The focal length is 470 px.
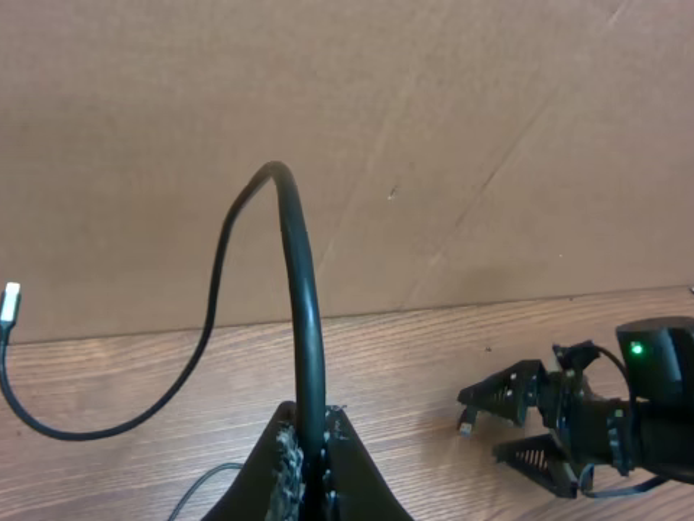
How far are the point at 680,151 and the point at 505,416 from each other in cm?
33.2

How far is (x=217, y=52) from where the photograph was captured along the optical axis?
0.290 m

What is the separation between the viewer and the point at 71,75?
0.276 m

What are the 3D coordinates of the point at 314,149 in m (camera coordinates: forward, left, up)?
(0.377, 0.027, 0.089)

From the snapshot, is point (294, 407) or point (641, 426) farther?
point (641, 426)

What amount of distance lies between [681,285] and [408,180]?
684 mm

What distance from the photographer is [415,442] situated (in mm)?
553

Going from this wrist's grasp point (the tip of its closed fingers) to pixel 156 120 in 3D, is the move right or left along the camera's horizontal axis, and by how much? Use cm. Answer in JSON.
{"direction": "left", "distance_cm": 12.5}

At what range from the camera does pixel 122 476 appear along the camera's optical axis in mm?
446

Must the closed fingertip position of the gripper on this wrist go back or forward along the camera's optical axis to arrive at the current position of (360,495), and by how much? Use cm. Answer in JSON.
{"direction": "back", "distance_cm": 3.5}

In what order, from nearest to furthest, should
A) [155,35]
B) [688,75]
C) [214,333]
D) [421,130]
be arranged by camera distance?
[155,35] < [421,130] < [688,75] < [214,333]

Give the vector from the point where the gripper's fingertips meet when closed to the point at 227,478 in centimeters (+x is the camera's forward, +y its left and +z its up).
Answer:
(37.9, 11.6, -19.0)

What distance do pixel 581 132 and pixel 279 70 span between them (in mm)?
293

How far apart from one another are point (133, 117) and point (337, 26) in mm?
149

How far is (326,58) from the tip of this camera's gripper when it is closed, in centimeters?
27.6

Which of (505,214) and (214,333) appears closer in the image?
(505,214)

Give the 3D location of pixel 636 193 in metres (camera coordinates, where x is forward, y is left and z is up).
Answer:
(0.558, -0.333, 0.078)

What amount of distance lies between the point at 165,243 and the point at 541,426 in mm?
484

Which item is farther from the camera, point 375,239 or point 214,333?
point 214,333

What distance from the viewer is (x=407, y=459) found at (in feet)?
1.768

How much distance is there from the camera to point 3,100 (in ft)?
0.909

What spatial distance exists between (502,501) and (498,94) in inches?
17.31

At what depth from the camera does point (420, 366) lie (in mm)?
615

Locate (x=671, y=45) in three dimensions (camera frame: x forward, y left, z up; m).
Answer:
(0.384, -0.256, 0.170)

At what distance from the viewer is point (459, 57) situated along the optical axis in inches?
13.40

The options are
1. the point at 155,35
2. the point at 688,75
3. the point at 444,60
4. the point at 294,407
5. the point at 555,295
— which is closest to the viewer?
the point at 294,407

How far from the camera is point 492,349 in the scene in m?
0.662
